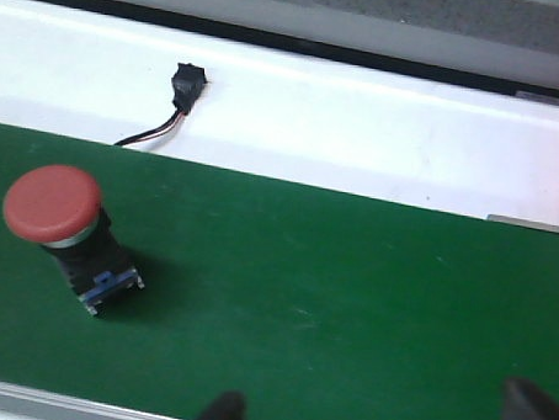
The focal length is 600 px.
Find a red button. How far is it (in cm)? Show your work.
Location: (53, 201)
Edge pixels: (52, 165), (52, 242)
Size in the image = 242 - 165 = 77 px
Actual size ~ 3.4 cm
Depth = focal length * actual size / size in the image = 600 * 3.4 / 77 = 26.5 cm
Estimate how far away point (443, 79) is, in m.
0.507
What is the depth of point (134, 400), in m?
0.291
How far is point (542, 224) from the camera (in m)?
0.355
